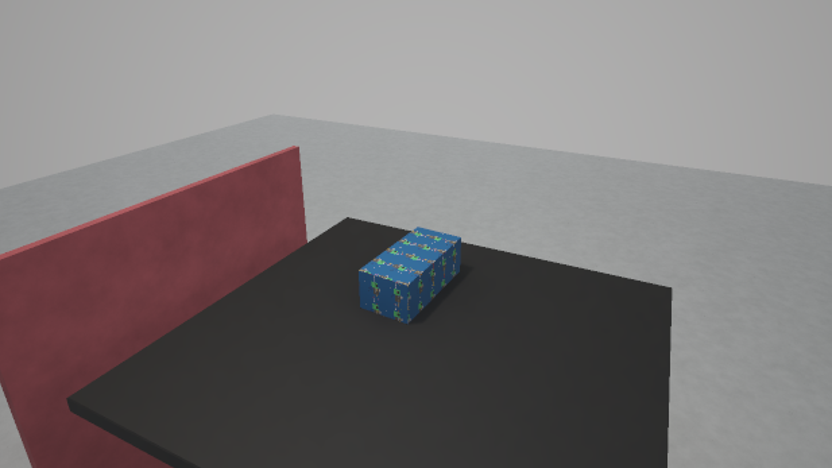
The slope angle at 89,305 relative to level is 90°.
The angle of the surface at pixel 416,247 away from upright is 90°.
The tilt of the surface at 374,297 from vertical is 0°.
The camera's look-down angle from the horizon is 26°.
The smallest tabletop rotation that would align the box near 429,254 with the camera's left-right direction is 60°.
